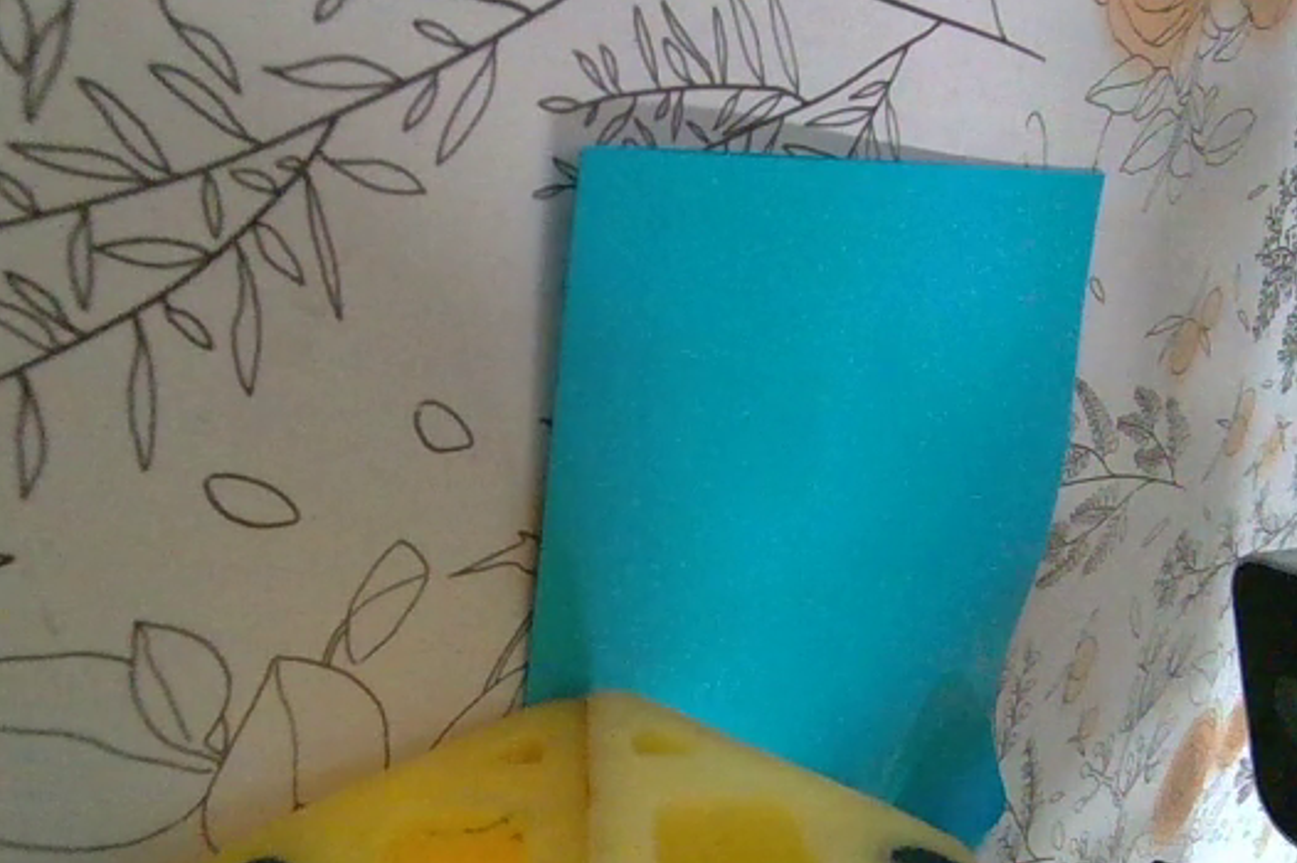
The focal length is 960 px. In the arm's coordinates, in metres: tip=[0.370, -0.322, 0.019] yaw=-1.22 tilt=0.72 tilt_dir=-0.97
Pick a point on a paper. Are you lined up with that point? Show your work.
Paper: at (810, 442)
Spot straight below the gripper: (579, 737)
Error right in the image ≈ 0.033 m
Error up in the image ≈ 0.023 m
Image right, in the arm's axes = (cos(yaw), sin(yaw)) = (cos(-1.22), sin(-1.22)) = (0.344, -0.939)
Image up, in the arm's axes = (-sin(yaw), cos(yaw)) = (0.939, 0.344)
Move = error right × image right + error up × image up = 0.033 × (0.344, -0.939) + 0.023 × (0.939, 0.344) = (0.033, -0.023) m
New position = tip + move = (0.370, -0.322) + (0.033, -0.023) = (0.403, -0.345) m
Distance to move = √(0.033² + (-0.023)²) = 0.040 m
Lined up (within 0.02 m)? 0.040 ≥ 0.02, so no
